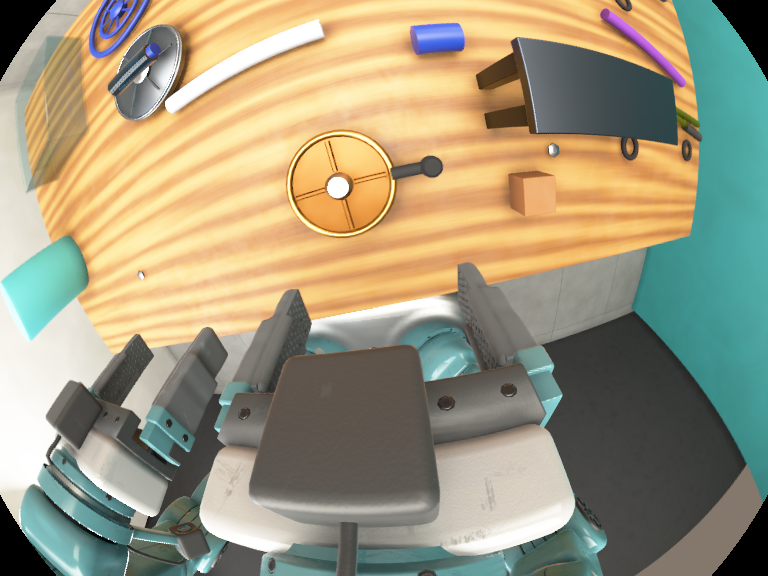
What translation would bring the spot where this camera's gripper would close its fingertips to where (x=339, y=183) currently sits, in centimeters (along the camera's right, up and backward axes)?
(-5.3, 13.4, -14.7)

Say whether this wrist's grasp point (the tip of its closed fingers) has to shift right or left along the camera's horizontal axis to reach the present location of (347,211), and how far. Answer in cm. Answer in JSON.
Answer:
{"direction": "left", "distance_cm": 4.6}

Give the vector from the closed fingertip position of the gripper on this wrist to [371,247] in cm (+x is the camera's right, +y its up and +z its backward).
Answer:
(-1.7, 6.7, -24.2)

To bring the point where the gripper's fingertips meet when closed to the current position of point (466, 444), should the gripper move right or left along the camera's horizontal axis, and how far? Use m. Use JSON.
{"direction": "right", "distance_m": 0.022}

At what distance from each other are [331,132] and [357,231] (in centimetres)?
13.8

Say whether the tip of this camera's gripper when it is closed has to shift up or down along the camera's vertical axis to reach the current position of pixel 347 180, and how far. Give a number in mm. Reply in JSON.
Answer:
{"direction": "up", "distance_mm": 138}

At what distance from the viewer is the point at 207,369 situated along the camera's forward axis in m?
0.143

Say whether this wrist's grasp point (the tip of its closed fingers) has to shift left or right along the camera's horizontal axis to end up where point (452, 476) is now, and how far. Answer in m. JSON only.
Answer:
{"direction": "right", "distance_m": 0.017}

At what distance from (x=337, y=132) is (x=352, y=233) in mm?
138

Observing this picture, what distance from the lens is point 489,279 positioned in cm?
43.1

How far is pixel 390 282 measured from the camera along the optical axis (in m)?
0.432

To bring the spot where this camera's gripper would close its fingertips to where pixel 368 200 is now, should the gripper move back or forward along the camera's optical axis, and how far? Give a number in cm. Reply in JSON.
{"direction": "forward", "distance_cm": 17.8}

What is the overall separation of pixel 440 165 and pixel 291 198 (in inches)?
7.77

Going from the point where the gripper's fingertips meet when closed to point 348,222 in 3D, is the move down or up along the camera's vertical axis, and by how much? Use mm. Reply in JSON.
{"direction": "up", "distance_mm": 93}

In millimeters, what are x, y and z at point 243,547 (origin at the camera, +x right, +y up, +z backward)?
(-746, -1378, -754)

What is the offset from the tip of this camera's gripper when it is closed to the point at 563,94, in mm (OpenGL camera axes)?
(174, 190, -2)

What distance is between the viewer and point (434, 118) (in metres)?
0.301

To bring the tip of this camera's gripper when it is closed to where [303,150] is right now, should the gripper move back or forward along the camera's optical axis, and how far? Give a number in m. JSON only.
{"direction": "forward", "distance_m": 0.135}

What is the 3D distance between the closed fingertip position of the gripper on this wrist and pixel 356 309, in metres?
0.306

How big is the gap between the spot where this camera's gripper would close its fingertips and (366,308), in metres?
0.303
